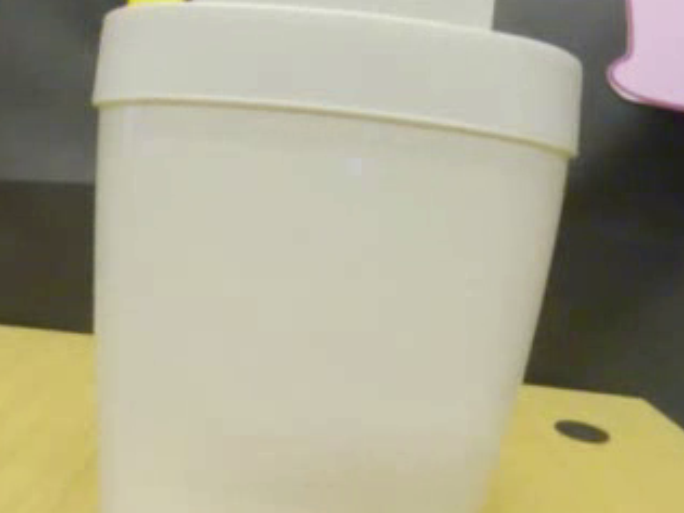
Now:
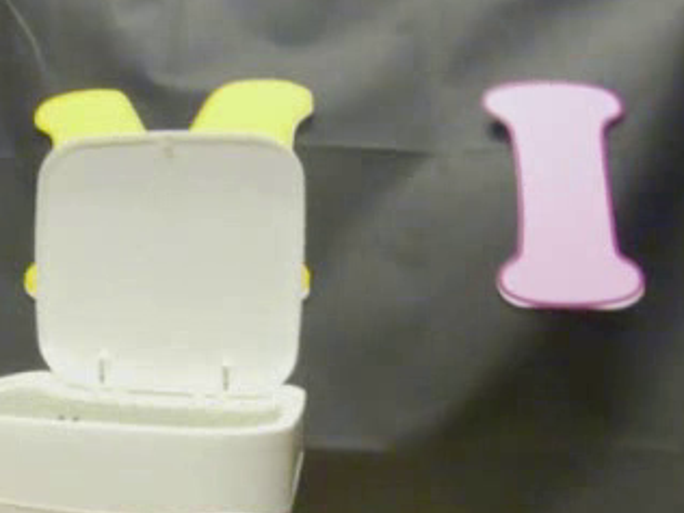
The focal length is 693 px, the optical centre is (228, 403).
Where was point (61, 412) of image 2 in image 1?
[228, 104]
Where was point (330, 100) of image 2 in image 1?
out of view
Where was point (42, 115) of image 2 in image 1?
out of view
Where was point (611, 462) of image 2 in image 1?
out of view
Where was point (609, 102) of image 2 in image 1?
out of view
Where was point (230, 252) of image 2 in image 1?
out of view
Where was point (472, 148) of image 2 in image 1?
out of view
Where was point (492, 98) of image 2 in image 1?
out of view
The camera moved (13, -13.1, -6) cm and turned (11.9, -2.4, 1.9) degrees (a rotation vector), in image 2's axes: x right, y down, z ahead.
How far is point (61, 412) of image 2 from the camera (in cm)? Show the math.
Same point in image 1: (228, 104)
Lens distortion: too large to triangulate
Estimated depth ≈ 48.2 cm
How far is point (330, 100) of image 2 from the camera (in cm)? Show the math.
Same point in image 1: out of view, so can't triangulate
Estimated depth ≈ 73.7 cm
